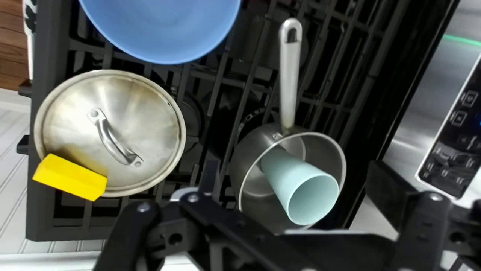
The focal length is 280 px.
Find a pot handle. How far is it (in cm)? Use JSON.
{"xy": [290, 75], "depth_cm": 34.4}
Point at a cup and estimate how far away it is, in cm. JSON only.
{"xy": [289, 177], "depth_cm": 40.7}
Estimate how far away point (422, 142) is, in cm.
51.4
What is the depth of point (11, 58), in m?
1.06
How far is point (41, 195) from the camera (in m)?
0.40
